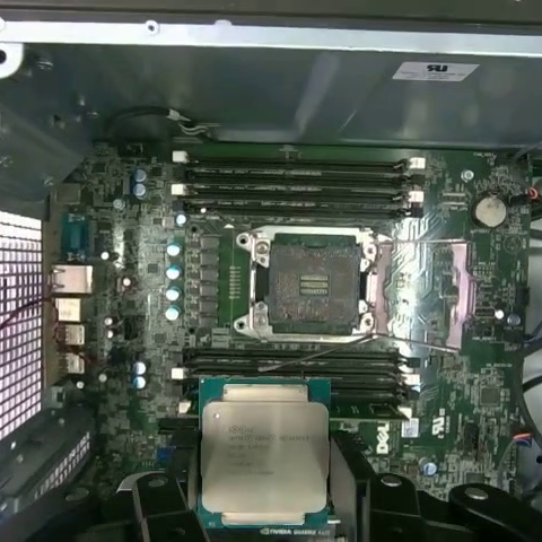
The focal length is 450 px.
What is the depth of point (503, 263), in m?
0.297
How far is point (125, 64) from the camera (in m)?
0.170
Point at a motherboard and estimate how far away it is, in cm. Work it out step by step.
Location: (364, 270)
Endpoints: (57, 314), (523, 322)
Size in pixels = sqrt((523 - 57)^2 + (322 - 314)^2) = 466 px
Actual size: about 30.2 cm
Depth = focal length * actual size / size in pixels = 450 * 30.2 / 466 = 29.2 cm
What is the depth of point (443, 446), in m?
0.301
